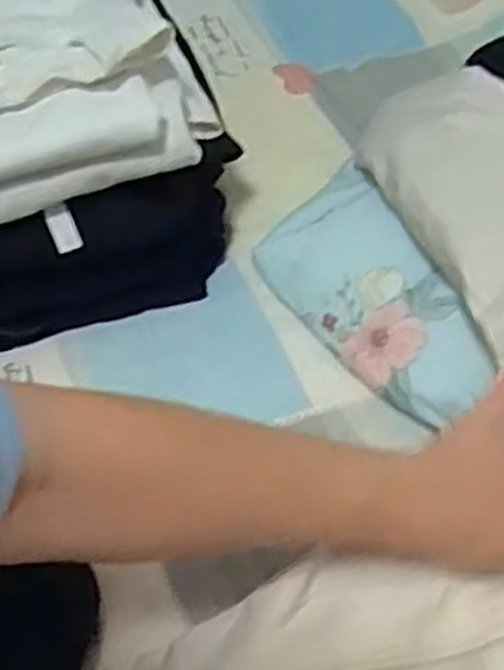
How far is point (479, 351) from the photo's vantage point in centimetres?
57.8

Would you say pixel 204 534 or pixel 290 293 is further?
pixel 290 293

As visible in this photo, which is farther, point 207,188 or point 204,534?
point 207,188

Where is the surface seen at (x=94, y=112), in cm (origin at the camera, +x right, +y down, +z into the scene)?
(-10.0, -14.0, 56.3)

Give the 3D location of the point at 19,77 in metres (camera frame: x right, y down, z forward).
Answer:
(-0.150, -0.166, 0.572)

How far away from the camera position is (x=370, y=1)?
0.936 m

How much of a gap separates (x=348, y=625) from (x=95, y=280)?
0.970 feet

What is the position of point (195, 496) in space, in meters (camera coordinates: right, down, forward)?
(-0.022, 0.064, 0.346)

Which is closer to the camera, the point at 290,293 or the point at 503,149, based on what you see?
the point at 503,149

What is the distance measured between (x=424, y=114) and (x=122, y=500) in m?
0.427

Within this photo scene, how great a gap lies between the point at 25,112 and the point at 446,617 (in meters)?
0.396

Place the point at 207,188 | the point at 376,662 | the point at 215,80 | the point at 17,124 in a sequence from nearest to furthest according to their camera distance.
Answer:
1. the point at 376,662
2. the point at 17,124
3. the point at 207,188
4. the point at 215,80

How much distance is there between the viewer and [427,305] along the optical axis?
1.978 ft

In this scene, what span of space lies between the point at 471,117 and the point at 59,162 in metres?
0.288

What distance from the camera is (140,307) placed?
682 millimetres

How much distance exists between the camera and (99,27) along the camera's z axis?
0.582 m

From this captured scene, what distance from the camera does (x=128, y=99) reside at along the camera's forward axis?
0.574 m

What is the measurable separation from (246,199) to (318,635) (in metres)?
0.393

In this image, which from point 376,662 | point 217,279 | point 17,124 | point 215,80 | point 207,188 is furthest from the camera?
point 215,80

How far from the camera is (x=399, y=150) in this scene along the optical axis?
0.629 m

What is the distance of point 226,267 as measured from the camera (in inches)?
27.11

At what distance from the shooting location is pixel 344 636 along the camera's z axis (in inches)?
18.73

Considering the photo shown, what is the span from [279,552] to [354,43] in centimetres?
62.3
